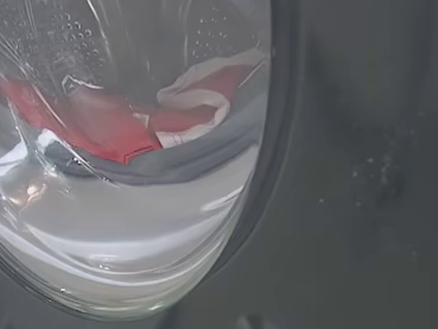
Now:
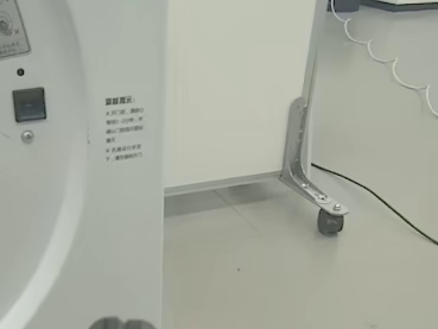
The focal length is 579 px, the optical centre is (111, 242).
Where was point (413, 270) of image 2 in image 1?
out of view
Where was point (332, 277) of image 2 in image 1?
out of view
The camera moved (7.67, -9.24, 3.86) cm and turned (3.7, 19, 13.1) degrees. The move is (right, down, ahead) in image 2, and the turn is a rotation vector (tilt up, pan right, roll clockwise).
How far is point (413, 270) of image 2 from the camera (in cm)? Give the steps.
Match in image 1: out of view, so can't triangulate
Depth by eye ≈ 98.6 cm
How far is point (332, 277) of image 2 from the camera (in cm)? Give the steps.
Match in image 1: out of view, so can't triangulate
Depth by eye ≈ 97.4 cm
